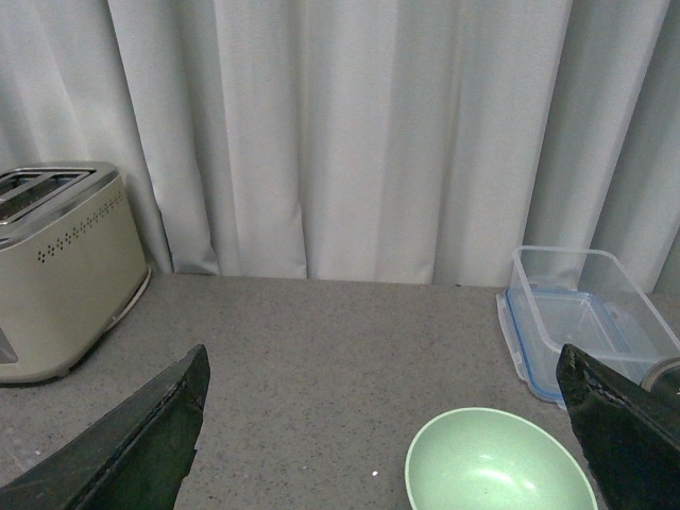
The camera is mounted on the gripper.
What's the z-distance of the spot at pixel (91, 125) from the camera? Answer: 0.553 m
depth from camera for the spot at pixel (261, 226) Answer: 0.600 m
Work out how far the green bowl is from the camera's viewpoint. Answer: 0.366 m
